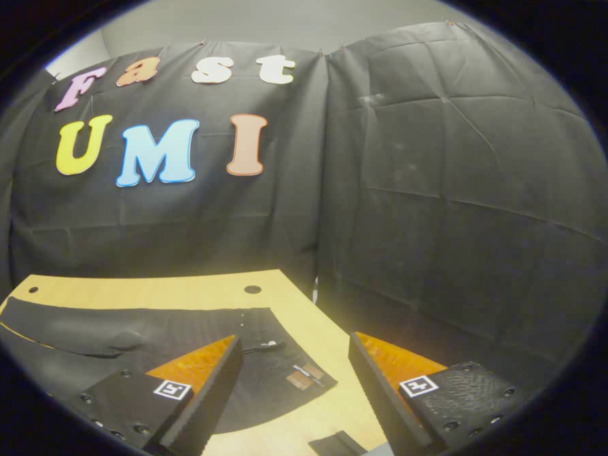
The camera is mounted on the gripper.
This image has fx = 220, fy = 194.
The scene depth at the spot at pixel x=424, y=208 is sixty-two centimetres.
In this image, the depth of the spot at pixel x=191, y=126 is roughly seventy-three centimetres.
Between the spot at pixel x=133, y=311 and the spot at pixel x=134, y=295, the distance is ten centimetres.
